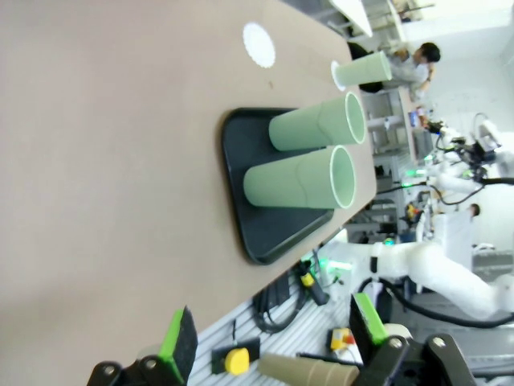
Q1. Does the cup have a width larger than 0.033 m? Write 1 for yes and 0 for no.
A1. 1

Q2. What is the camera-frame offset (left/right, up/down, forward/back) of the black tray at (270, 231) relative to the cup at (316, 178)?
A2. Left by 0.053 m, down by 0.083 m, forward by 0.145 m.

